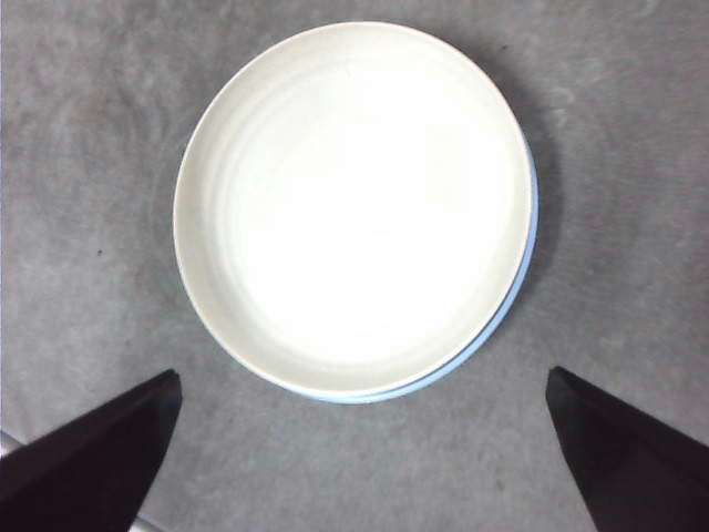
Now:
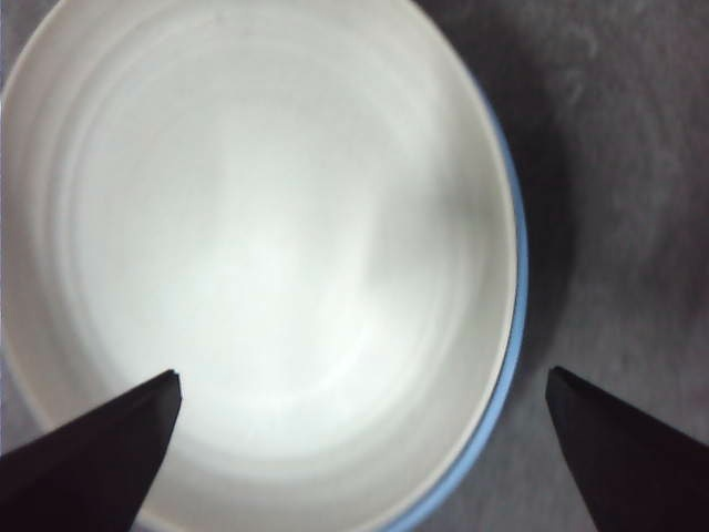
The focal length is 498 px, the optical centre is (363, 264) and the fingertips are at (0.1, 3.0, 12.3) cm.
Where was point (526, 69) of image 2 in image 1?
[533, 109]
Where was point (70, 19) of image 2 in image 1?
[260, 66]
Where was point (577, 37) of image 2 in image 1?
[561, 93]
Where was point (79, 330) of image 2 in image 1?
[224, 266]
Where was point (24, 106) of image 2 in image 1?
[217, 118]
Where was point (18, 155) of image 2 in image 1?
[204, 149]
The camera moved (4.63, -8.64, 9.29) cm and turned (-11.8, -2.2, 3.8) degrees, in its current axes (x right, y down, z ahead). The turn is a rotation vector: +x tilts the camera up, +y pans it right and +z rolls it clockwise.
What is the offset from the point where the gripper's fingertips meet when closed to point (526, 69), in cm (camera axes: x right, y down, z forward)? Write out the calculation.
In image 1: (533, 109)
Lens distortion: small
Corrected for the turn = (533, 109) rotated by (11.8, 2.2, -3.8) degrees = (557, -30)
Parallax in y = -30 - 69 = -99 px
Pixels from centre = -30 - 264 = -294 px
Depth = (focal length · move down - pixels from centre · move ahead) / parallax = (498 · (-8.64) - (-294) · 9.29) / (-99) = (-4302.72 - (-2731.26)) / (-99) = -1571.46 / (-99) = 15.9 cm
Right of the camera = (x - centre x) · depth / focal length = (526 - 363) · 15.9 / 498 = 5.2 cm
Down from the camera = (y - centre y) · depth / focal length = (69 - 264) · 15.9 / 498 = -6.2 cm
Offset = (right, down, depth) - fingertips = (5.2, -6.2, 15.9) - (0.1, 3.0, 12.3) = (5.1, -9.2, 3.6) cm
Between the fingers? no
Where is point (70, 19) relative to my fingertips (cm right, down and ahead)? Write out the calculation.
In image 1: (260, 66)
Lens distortion: small
Corrected for the turn = (260, 66) rotated by (11.8, 2.2, -3.8) degrees = (252, -55)
Parallax in x = 252 - 70 = 182 px
Pixels from centre = 252 - 363 = -111 px
Depth = (focal length · move right - pixels from centre · move ahead) / parallax = (498 · 4.63 - (-111) · 9.29) / 182 = (2305.74 - (-1031.19)) / 182 = 3336.93 / 182 = 18.3 cm
Right of the camera = (x - centre x) · depth / focal length = (70 - 363) · 18.3 / 498 = -10.8 cm
Down from the camera = (y - centre y) · depth / focal length = (19 - 264) · 18.3 / 498 = -9.0 cm
Offset = (right, down, depth) - fingertips = (-10.8, -9.0, 18.3) - (0.1, 3.0, 12.3) = (-10.9, -12.0, 6.0) cm
Between the fingers? no
